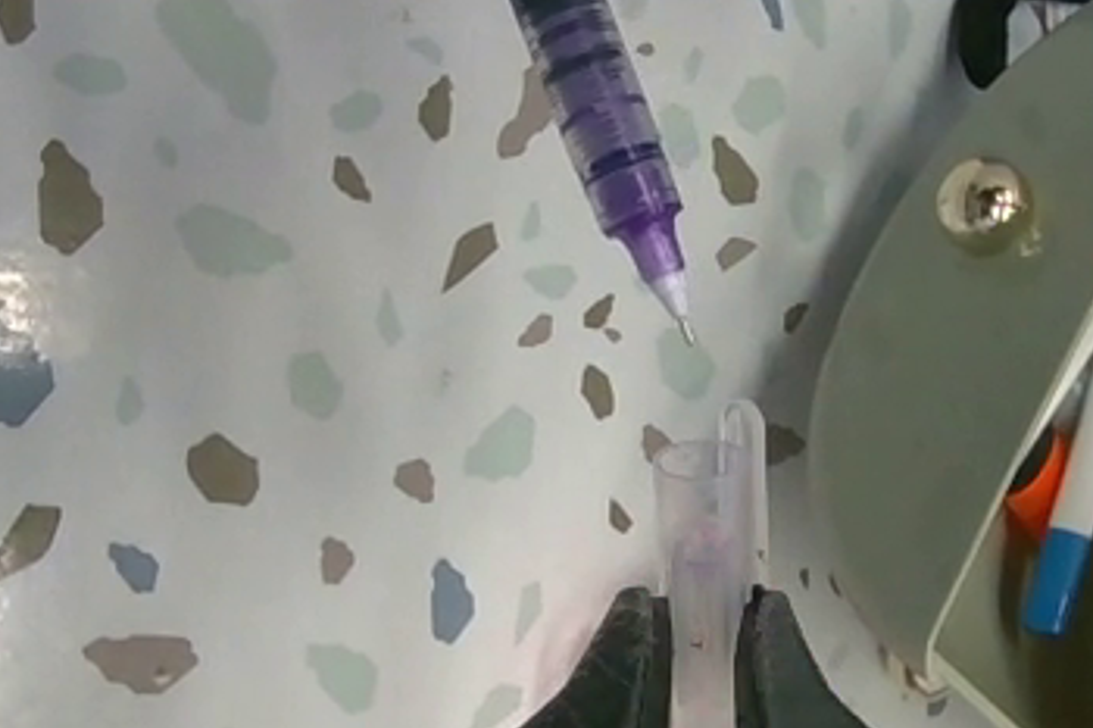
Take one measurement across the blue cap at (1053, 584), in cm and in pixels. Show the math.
Real size ≈ 3.0 cm
Edges: (1041, 631), (1069, 531)
Size in pixels = √((1069 − 1041)² + (631 − 531)²) = 104 px
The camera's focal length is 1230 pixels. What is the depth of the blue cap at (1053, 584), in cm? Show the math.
Depth = focal length × real size / size in pixels = 1230 × 3.0 / 104 = 35.5 cm
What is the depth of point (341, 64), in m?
0.244
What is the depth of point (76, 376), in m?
0.221
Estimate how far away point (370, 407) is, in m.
0.260
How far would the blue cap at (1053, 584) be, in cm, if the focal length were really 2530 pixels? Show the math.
Depth = focal length × real size / size in pixels = 2530 × 3.0 / 104 = 73.0 cm
